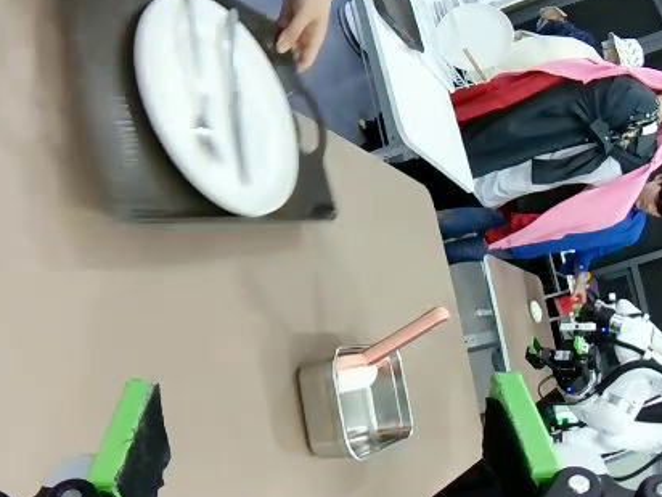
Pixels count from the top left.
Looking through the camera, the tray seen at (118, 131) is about 48.0cm away.
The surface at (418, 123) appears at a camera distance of 140.8cm.
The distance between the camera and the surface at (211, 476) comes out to 48.2cm.
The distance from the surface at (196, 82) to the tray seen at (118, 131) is 11.4cm.
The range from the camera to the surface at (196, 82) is 56.0cm.
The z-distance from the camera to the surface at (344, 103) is 308.8cm.
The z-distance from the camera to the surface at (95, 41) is 47.7cm.
